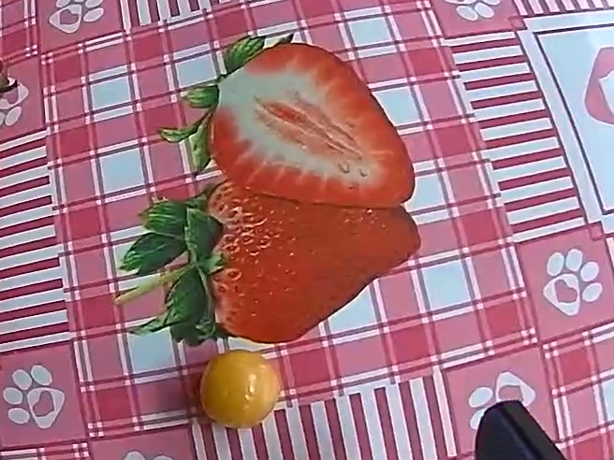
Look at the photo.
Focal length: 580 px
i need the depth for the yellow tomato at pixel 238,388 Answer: ~5.2 inches.
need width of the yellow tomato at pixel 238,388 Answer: ~0.7 inches.
